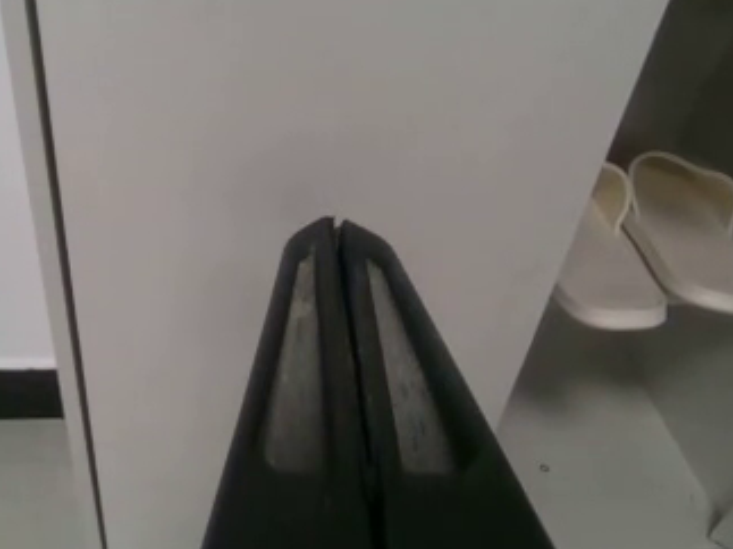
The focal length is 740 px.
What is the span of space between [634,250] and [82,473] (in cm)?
33.9

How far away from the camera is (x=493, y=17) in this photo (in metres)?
0.255

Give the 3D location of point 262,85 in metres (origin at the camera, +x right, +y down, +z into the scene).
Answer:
(-0.036, -0.064, 0.251)

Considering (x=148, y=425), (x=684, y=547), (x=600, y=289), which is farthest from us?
(x=684, y=547)

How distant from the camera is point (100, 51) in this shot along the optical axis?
0.230m

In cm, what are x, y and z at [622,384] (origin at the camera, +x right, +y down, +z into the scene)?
(21.4, 9.3, 65.9)

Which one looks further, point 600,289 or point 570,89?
point 600,289

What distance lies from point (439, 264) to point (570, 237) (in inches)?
2.22

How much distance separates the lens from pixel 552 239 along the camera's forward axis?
0.325 meters

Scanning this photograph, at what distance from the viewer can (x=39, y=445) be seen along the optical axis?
2.100 ft

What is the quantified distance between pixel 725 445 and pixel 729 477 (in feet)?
0.072

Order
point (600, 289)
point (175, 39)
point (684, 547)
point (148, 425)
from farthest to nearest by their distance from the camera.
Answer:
point (684, 547) > point (600, 289) > point (148, 425) > point (175, 39)

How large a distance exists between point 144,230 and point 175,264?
0.021 metres

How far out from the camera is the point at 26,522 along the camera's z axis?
1.938ft

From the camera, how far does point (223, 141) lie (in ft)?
0.855

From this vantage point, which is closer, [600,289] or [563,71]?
[563,71]

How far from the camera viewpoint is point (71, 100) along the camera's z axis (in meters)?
0.238

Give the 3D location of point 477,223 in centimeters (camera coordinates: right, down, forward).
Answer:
(4.4, -2.1, 31.0)

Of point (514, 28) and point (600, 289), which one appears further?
point (600, 289)

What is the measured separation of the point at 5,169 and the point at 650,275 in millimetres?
434

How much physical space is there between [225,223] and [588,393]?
1.475ft

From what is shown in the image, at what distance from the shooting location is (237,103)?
253 mm

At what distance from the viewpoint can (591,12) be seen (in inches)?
10.31
